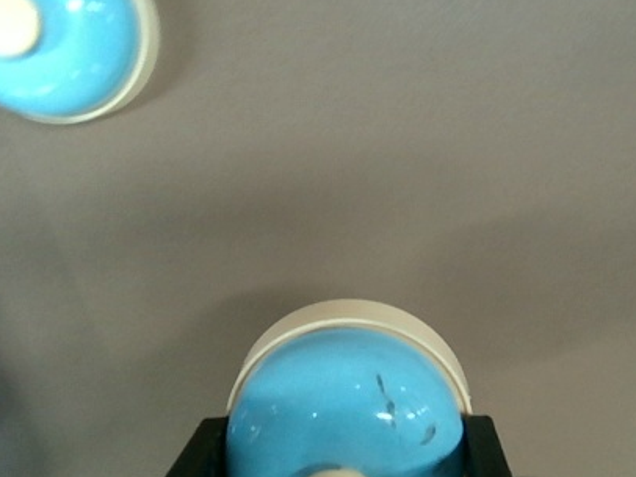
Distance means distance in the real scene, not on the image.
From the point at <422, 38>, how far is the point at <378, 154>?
Going straight from the point at <422, 38> to the point at <378, 154> covers 4.5 centimeters.
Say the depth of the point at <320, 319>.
From the lens, the point at <320, 319> is about 15.0 centimeters away.
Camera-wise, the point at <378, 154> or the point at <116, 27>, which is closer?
Between the point at <116, 27> and the point at <378, 154>, the nearer to the camera turns out to be the point at <116, 27>.
